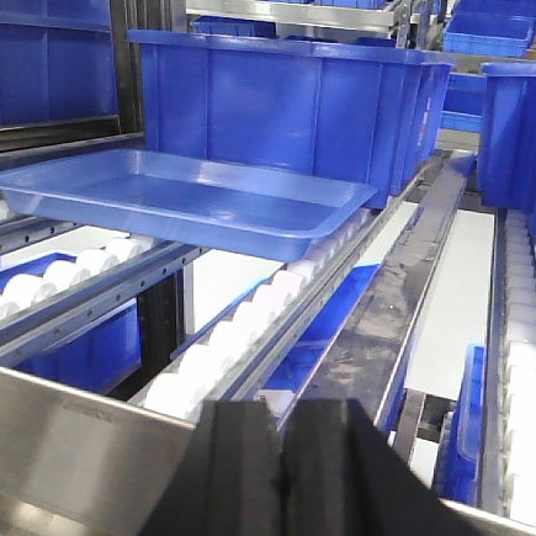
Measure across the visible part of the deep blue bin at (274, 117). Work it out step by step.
True span ≈ 31.9 cm
Edge pixels: (144, 105), (404, 129)
Span in pixels = sqrt((404 - 144)^2 + (129 - 105)^2) = 261 px
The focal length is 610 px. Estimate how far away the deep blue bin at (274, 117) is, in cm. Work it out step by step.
Distance = focal length * true span / span in pixels = 610 * 31.9 / 261 = 74.6 cm
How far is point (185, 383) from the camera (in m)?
0.310
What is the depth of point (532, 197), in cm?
68.7
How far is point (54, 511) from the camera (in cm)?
28.8
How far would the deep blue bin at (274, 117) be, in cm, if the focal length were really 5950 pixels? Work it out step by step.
Distance = focal length * true span / span in pixels = 5950 * 31.9 / 261 = 727.2 cm
